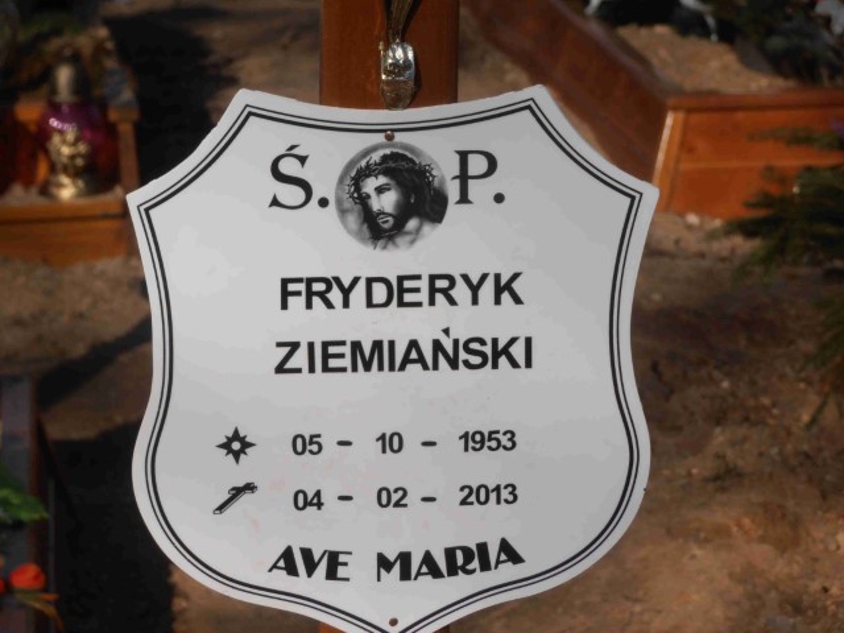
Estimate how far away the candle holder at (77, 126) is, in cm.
710.0
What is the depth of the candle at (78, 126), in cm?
710.0
